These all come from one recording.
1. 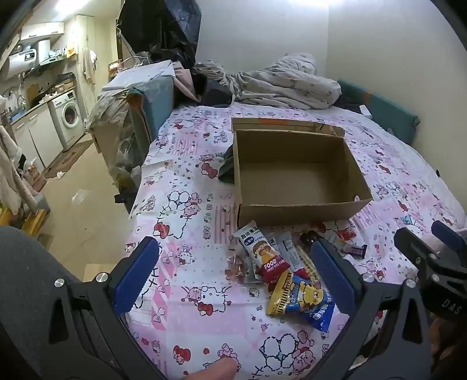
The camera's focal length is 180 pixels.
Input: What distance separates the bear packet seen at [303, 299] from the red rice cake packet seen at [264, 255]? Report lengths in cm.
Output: 9.2 cm.
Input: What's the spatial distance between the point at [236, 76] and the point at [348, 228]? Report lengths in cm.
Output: 132.3 cm.
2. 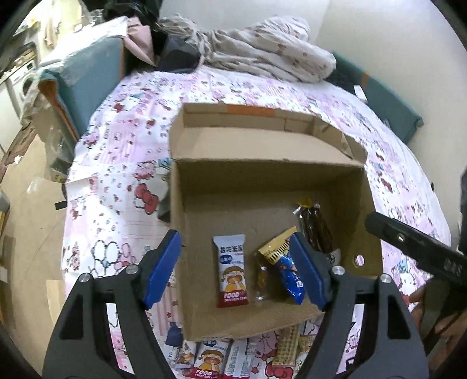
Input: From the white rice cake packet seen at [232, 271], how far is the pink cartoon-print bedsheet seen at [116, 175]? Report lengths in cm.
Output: 27.3 cm.
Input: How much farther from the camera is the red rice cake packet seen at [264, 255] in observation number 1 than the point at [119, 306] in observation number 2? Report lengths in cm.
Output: 20.7 cm.
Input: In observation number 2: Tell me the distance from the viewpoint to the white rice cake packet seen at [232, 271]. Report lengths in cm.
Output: 22.6 cm.
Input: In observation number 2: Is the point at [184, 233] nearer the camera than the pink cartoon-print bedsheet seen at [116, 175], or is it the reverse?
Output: The point at [184, 233].
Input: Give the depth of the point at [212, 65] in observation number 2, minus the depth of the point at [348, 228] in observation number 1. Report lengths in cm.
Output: 41.2 cm.
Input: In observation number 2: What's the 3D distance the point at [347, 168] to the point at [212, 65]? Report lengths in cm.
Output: 81.8 cm.
